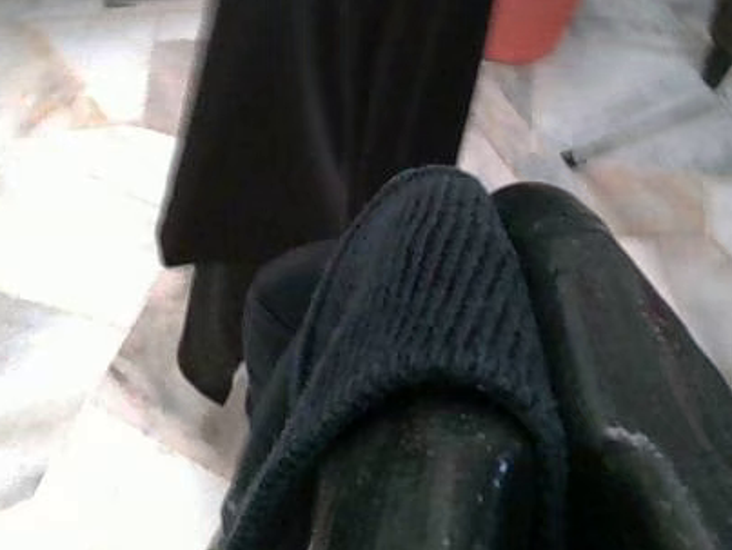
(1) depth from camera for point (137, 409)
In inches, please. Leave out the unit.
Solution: 32.0
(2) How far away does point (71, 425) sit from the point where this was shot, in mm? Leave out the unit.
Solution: 798
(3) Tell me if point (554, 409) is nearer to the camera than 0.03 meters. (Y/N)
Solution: N
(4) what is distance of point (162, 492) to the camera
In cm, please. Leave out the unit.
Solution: 76.4
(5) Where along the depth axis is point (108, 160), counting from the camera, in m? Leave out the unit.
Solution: 1.009
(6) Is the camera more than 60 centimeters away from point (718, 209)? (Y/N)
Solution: Y
